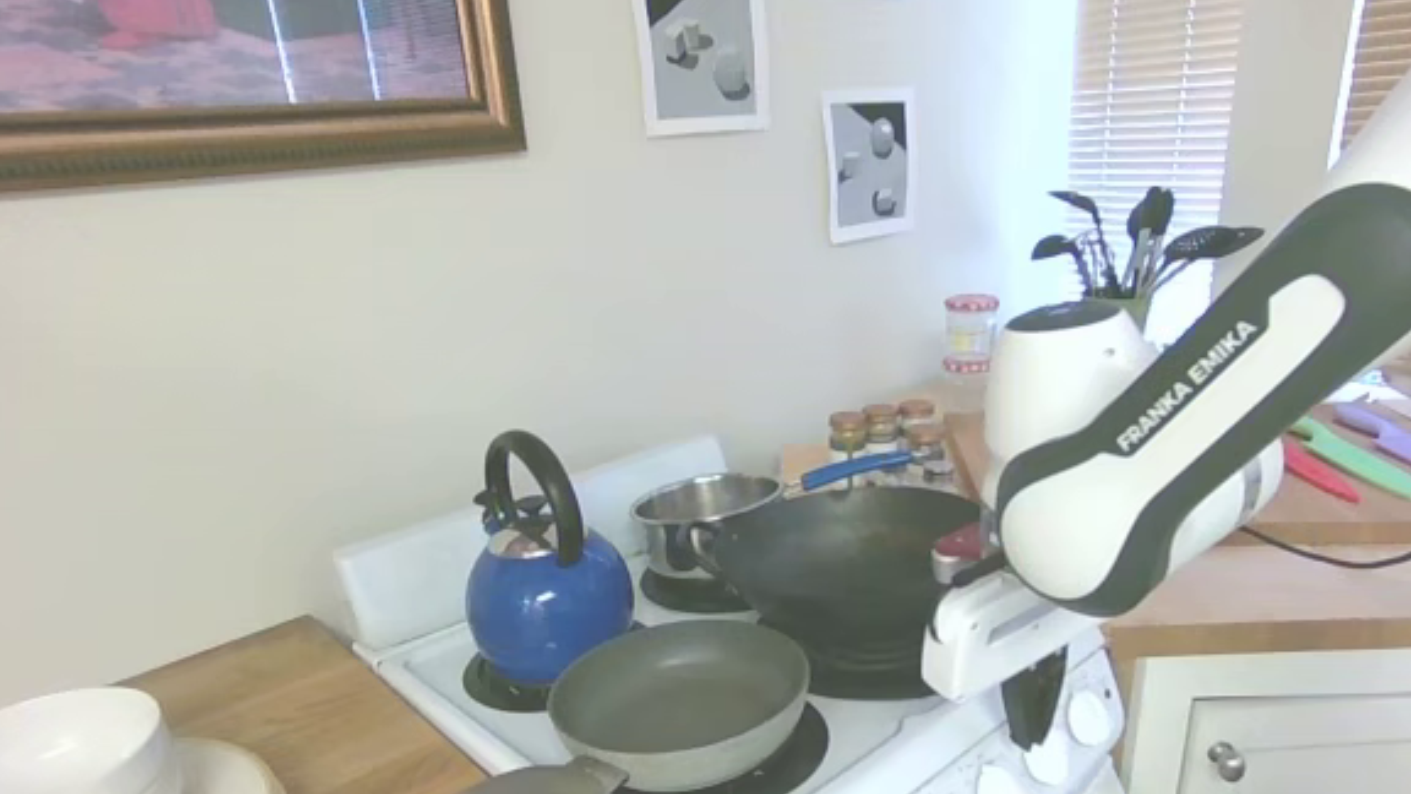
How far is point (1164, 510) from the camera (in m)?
0.46
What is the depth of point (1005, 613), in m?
0.65
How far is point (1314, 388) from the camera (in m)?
0.40
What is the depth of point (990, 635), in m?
0.66
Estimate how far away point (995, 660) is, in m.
0.67
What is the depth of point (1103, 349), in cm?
56.6
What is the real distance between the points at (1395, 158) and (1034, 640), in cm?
38.5
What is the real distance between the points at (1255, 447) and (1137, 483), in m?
0.05
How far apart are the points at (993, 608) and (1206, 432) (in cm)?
23.3
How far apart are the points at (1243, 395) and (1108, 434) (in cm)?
6.4
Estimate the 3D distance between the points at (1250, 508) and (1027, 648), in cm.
19.1
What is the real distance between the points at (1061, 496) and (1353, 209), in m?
0.18
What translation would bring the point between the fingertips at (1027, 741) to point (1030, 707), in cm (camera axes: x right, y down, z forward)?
-1.0, -3.5, -3.8
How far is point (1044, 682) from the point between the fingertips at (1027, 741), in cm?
6.5
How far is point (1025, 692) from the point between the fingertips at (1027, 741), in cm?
6.9
